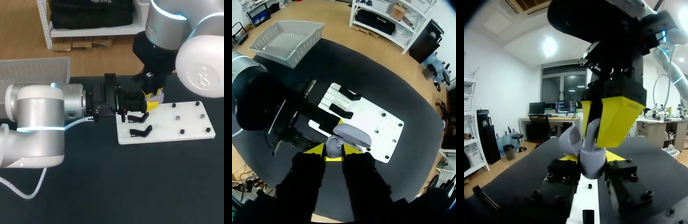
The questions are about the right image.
> How far away does pixel column 599, row 187 sit from the point where this was shot? A rough figure will do.
0.2 m
> Please give distance of the lavender earbud case located at column 592, row 164 from pixel column 546, row 67. A rough figure will do.
3.6 m
> Pixel column 557, row 39 — depth? A rough figure will do.
1.7 m
